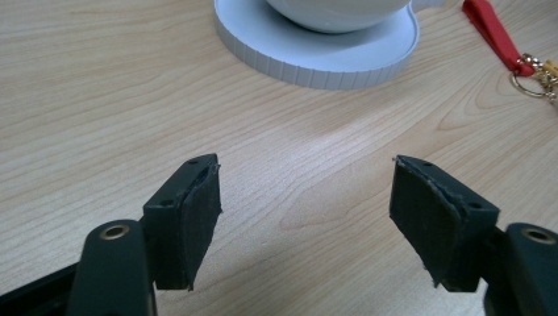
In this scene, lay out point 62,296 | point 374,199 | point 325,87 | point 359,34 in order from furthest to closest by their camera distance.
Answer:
point 359,34, point 325,87, point 374,199, point 62,296

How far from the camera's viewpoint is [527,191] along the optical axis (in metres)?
0.168

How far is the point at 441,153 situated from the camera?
0.584 ft

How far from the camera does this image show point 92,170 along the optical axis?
0.146m

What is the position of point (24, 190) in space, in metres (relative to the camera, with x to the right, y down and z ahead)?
(-0.122, 0.015, 0.135)

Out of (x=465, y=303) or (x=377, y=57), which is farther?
(x=377, y=57)

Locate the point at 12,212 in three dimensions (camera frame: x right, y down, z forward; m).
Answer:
(-0.121, 0.025, 0.129)

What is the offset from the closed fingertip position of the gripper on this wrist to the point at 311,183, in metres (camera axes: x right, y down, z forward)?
(0.008, 0.006, 0.042)

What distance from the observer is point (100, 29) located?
0.211 metres

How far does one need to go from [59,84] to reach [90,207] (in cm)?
9.3

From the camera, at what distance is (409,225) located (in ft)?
0.290

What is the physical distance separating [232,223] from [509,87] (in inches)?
9.50

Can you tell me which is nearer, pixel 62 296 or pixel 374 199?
pixel 62 296

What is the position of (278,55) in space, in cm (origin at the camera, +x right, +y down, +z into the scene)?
(-0.1, -7.0, 19.5)

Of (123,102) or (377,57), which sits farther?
(377,57)

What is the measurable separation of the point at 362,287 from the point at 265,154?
0.273 feet

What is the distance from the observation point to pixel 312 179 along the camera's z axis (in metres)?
0.157

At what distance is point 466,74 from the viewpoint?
0.230 m

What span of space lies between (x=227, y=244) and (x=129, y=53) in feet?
0.509

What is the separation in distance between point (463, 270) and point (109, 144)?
0.167 metres

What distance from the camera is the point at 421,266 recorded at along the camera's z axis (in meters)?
0.136

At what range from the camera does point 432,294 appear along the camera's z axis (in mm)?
129

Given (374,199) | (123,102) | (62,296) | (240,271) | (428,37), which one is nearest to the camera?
(62,296)

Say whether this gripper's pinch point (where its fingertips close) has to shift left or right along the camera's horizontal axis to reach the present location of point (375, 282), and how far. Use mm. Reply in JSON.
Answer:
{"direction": "right", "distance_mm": 34}

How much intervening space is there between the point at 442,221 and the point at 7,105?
0.727ft

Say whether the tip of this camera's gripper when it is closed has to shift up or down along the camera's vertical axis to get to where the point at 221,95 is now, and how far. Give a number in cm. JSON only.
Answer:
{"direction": "up", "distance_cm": 4.8}

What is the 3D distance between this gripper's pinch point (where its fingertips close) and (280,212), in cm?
3.7
